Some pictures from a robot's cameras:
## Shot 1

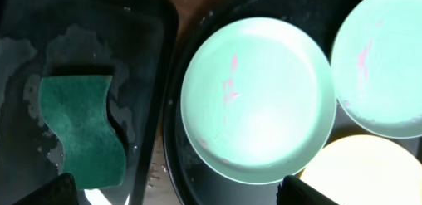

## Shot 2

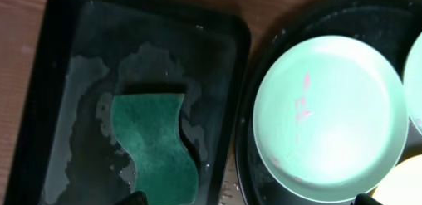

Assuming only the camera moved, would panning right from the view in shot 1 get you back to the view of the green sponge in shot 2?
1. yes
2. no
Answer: 2
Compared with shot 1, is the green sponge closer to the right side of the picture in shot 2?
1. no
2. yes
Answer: 2
